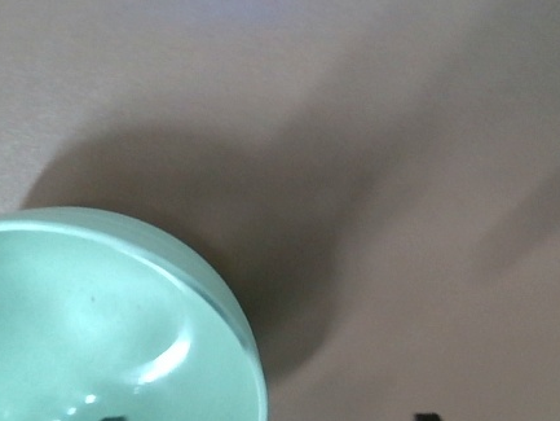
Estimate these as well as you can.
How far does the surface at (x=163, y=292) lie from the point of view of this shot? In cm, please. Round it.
20

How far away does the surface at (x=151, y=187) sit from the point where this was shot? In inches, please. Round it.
8

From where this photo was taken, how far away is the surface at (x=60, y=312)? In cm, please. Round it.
20

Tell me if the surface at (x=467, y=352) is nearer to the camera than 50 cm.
yes

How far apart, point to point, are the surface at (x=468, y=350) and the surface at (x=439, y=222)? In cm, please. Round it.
7

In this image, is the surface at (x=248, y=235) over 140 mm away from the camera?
yes

